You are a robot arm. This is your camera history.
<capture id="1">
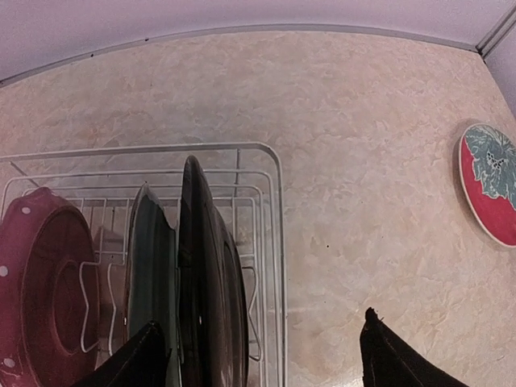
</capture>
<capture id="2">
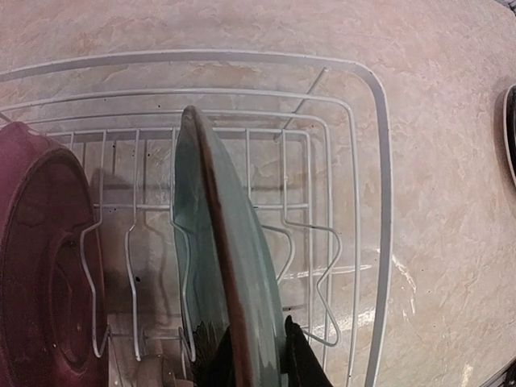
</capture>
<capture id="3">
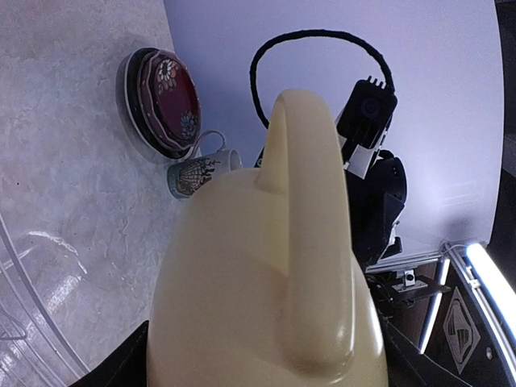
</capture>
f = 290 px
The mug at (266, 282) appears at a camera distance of 6.7 cm.
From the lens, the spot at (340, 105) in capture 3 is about 70.9 cm away.
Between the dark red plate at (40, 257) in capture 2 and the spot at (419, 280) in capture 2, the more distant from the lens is the spot at (419, 280) in capture 2.
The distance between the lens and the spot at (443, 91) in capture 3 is 64.1 cm.
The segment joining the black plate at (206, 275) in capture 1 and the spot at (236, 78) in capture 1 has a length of 34.9 cm.
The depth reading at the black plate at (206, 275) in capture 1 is 9.5 cm.
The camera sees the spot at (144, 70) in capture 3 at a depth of 41.4 cm.
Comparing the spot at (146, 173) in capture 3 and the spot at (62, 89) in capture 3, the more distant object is the spot at (146, 173) in capture 3.
